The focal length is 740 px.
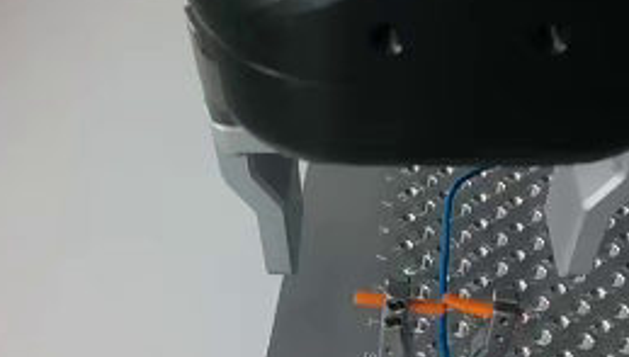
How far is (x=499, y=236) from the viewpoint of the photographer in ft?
1.30

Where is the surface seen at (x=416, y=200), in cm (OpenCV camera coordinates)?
(5.8, 1.2, 41.7)

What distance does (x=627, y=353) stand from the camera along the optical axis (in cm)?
34.3

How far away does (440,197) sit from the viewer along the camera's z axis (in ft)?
1.37

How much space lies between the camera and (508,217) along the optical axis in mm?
405

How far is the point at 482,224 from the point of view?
1.327ft

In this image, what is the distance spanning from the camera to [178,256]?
0.41 meters

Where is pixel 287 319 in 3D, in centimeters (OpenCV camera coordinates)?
(-1.3, 7.0, 36.4)

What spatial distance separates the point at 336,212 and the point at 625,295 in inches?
6.28

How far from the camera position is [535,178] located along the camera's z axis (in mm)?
425

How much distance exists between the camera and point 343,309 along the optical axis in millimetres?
366

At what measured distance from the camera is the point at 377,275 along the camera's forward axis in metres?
0.38

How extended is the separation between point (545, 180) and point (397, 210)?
0.09 metres

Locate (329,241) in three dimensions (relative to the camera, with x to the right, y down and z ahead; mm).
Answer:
(8, 34, 398)

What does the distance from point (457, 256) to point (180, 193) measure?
16.7 centimetres
